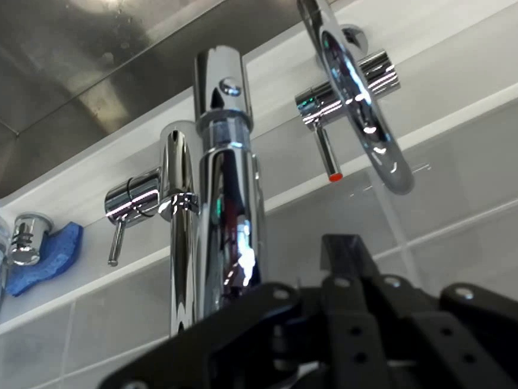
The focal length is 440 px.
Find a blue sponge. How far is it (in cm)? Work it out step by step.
Position in the image: (50, 256)
Edges: (12, 295), (81, 226)
Span in the image = sqrt((81 - 12)^2 + (295 - 226)^2) = 98 px
Physical span: about 12.7 cm
Depth = focal length * physical span / span in the image = 440 * 12.7 / 98 = 57.0 cm
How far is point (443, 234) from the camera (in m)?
0.38
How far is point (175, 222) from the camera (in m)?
0.44
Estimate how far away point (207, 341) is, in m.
0.10
